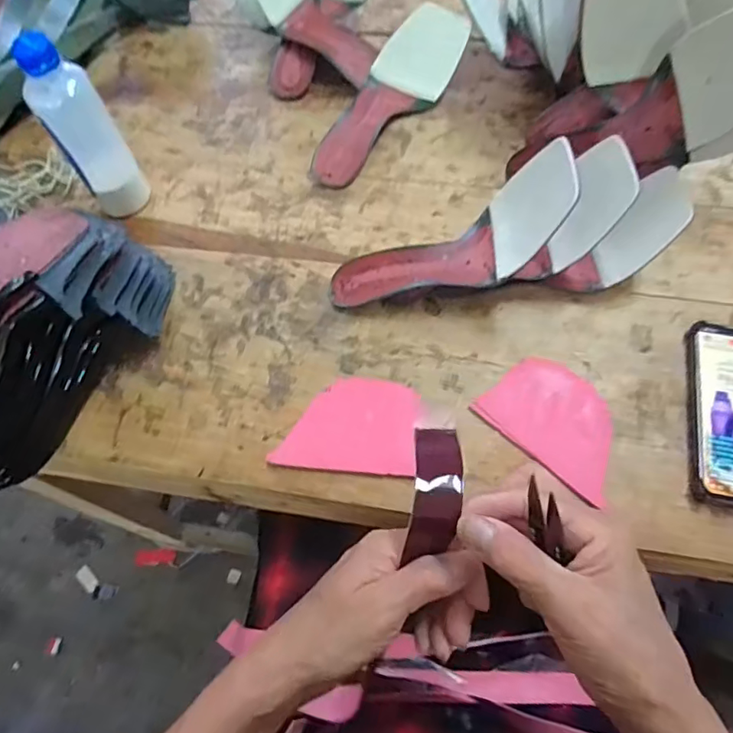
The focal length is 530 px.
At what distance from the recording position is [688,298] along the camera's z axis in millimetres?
510

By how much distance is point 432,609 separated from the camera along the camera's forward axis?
30.7 cm

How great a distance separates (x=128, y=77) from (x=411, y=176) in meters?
0.408

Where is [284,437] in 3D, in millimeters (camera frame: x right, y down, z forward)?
(-72, 62, 461)

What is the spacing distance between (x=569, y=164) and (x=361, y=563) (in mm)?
345

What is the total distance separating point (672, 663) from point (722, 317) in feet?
1.228

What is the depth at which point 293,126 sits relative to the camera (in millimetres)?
638

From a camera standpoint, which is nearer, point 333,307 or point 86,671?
point 333,307

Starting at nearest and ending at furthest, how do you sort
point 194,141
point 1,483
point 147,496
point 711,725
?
point 711,725, point 1,483, point 194,141, point 147,496

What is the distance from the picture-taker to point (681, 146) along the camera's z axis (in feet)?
1.624

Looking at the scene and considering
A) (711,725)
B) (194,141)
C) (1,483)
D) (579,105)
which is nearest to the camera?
(711,725)

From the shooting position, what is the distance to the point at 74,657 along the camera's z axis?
99.9 centimetres

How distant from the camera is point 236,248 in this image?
1.825 feet

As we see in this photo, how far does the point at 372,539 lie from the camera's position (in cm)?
28.8

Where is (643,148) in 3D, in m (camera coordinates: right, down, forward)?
(0.261, -0.206, 0.508)

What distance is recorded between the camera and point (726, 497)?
0.416m

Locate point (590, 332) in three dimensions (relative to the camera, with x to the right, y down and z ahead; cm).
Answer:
(20.8, -3.1, 49.5)

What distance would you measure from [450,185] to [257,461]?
364 mm

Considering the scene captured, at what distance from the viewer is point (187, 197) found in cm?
59.2

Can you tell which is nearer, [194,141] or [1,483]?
[1,483]

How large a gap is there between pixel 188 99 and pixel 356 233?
0.304 meters

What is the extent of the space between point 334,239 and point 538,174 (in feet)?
0.688
